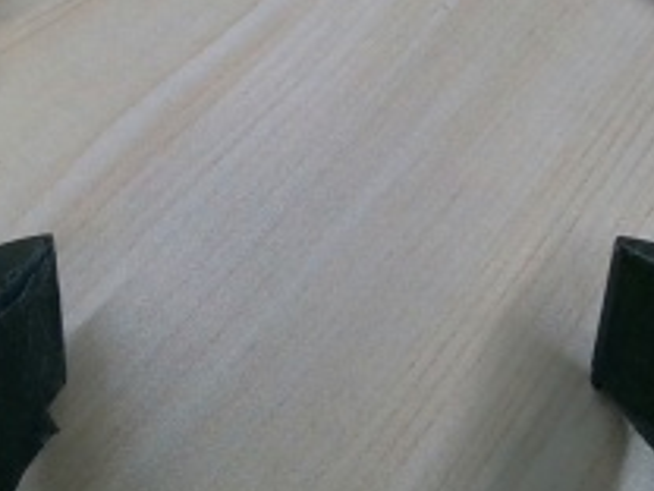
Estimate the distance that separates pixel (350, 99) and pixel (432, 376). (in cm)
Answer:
~5.4 cm
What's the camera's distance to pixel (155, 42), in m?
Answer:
~0.132 m
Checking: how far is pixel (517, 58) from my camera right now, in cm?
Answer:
~13.7 cm
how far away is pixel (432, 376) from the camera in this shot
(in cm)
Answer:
~10.6 cm
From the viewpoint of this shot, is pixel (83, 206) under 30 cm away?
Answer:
yes
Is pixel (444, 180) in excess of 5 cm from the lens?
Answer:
yes
